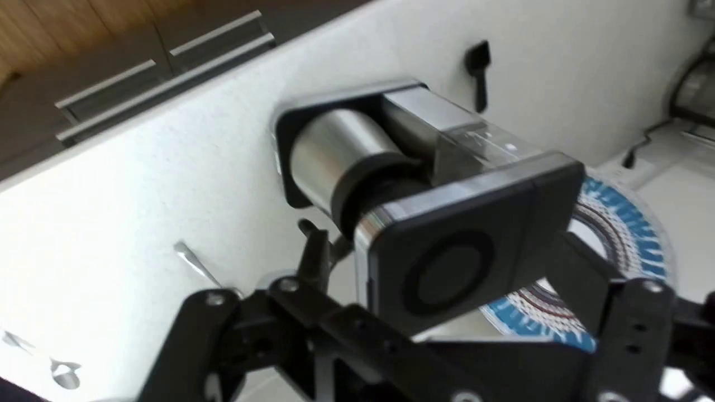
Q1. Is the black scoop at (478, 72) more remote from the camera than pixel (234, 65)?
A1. Yes.

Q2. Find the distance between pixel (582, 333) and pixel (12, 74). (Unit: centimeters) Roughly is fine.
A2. Around 160 centimeters, point to point.

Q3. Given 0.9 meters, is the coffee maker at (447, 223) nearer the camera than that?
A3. Yes.

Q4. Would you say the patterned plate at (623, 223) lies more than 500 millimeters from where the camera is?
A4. Yes.

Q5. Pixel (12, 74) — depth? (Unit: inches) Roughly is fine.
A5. Looks like 46 inches.

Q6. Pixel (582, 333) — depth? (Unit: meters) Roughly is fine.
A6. It's about 0.78 meters away.

